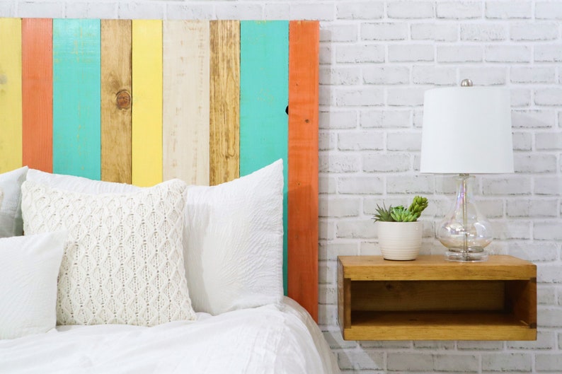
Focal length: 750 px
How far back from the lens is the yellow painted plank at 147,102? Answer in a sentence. Seen from the camera, the yellow painted plank at 147,102 lies at a depth of 2.37 m.
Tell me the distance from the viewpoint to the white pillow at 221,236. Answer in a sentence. The white pillow at 221,236 has a depth from the camera of 2.08 m.
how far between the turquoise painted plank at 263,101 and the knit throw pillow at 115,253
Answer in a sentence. The knit throw pillow at 115,253 lies at a distance from the turquoise painted plank at 263,101 of about 0.73 m.
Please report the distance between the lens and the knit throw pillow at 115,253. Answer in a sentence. Relative to the camera, the knit throw pillow at 115,253 sits at a depth of 1.93 m.
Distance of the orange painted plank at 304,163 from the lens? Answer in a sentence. The range from the camera to the orange painted plank at 304,163 is 2.37 m.
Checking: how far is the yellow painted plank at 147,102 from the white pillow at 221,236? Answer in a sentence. The actual distance between the yellow painted plank at 147,102 and the white pillow at 221,236 is close to 0.56 m.
